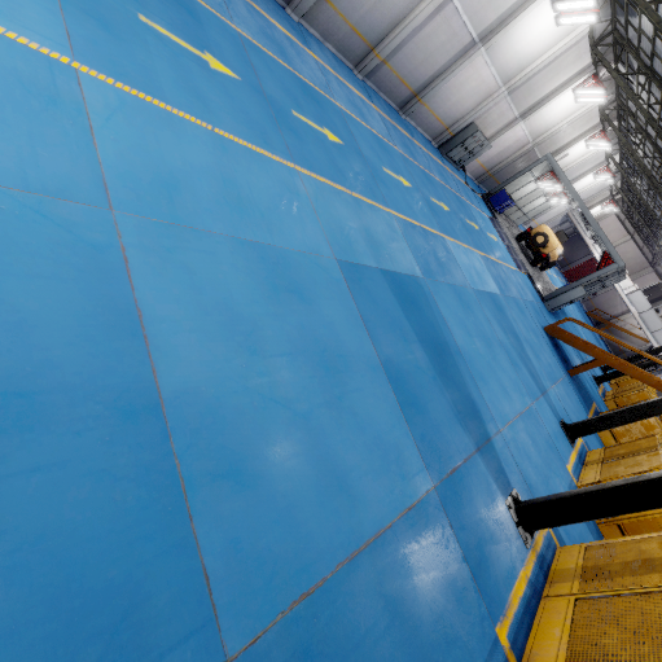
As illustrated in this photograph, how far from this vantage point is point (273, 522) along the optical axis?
12.9 ft

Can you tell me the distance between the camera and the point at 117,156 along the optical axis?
14.4 ft

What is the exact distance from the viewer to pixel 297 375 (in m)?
5.11

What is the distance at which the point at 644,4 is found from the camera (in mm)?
12877

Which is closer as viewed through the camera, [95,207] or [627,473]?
[95,207]

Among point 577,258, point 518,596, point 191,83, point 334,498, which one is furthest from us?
point 577,258

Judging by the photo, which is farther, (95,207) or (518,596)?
(518,596)

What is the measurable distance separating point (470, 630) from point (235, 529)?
3826 millimetres

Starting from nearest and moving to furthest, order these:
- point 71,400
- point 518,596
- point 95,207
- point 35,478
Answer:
point 35,478 → point 71,400 → point 95,207 → point 518,596

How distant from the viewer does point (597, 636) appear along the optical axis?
6.07m

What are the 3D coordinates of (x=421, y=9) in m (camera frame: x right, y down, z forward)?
(3.18, -11.36, 14.14)

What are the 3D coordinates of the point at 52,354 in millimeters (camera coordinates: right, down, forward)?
(-2099, 169, 3042)

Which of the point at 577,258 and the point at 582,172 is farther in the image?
the point at 577,258

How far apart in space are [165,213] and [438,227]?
37.7 ft

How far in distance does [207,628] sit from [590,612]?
6.29 metres

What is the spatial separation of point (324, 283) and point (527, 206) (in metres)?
31.0

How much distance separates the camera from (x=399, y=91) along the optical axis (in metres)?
17.8

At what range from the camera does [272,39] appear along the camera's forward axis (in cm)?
1019

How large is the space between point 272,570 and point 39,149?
4.38m

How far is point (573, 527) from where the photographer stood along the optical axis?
1045cm

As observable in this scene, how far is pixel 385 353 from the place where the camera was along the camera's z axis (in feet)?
23.4

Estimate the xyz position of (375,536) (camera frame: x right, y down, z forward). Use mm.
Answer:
(492, 2342, 4919)

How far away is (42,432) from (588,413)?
71.5ft
